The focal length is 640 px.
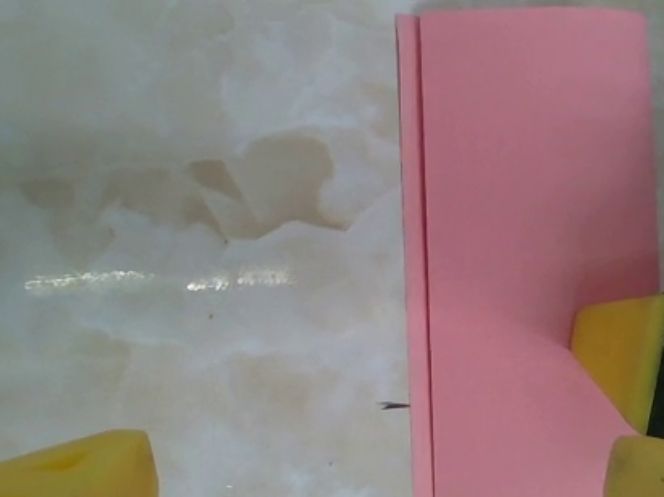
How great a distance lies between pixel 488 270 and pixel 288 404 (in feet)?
0.258

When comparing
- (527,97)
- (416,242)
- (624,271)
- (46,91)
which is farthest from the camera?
(624,271)

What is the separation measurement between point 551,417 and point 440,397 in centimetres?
5.1

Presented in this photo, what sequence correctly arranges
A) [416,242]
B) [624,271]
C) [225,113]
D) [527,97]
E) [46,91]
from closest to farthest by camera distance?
[46,91] → [225,113] → [416,242] → [527,97] → [624,271]

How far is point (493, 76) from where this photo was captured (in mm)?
206

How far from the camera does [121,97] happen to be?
0.148m

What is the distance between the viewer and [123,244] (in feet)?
0.484

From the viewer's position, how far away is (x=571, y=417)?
0.221 meters

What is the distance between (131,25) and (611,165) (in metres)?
0.177

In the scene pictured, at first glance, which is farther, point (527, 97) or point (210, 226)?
point (527, 97)

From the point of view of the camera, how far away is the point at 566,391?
22.0cm

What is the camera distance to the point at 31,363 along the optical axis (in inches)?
5.44

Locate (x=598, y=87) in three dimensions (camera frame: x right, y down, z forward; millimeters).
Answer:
(101, -61, 232)

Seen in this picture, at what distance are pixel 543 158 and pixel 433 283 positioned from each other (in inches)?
2.55

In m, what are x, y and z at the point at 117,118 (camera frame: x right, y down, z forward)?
(-0.049, -0.030, 0.147)

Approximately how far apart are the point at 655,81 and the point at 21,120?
0.768 feet

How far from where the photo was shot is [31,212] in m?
0.139

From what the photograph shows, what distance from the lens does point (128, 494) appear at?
88 millimetres

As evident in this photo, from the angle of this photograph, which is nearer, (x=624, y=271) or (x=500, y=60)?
(x=500, y=60)

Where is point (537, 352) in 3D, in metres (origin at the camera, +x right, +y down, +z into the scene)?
(0.070, 0.035, 0.213)

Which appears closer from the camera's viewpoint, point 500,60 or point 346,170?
point 346,170

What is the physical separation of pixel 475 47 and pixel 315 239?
0.283ft

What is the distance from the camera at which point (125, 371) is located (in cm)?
14.8
